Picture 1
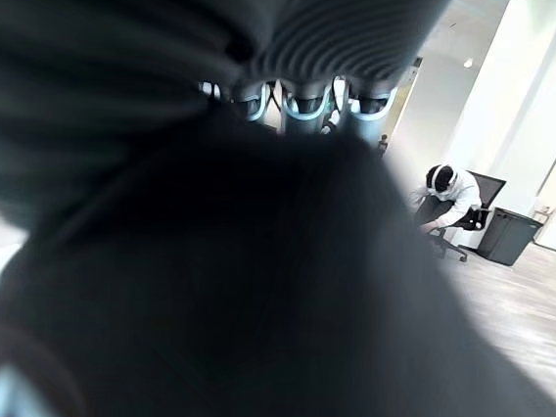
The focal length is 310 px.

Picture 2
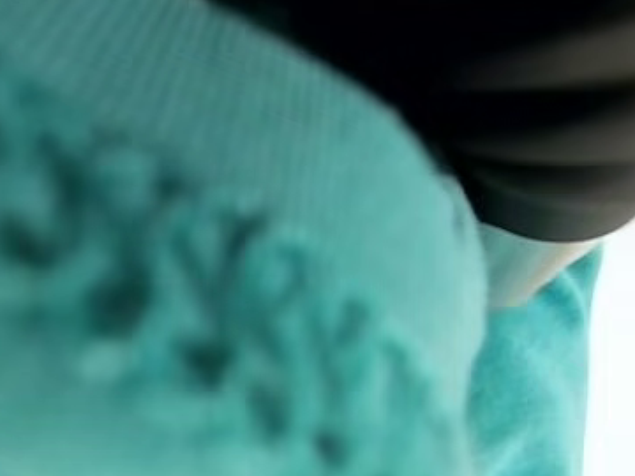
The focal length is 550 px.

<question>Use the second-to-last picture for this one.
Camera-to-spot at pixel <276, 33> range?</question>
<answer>6.5 centimetres</answer>
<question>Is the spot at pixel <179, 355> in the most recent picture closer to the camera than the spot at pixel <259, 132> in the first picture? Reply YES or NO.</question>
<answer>YES</answer>
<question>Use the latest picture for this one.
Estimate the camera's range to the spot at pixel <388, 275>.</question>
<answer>6.9 centimetres</answer>
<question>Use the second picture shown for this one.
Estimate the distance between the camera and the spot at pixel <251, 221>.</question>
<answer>6.1 centimetres</answer>
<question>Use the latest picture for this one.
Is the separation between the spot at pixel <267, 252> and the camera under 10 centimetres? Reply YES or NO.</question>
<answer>YES</answer>
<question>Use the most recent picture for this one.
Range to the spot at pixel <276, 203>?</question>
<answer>6.3 centimetres</answer>
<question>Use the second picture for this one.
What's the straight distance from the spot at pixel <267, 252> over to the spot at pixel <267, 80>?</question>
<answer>2.1 centimetres</answer>
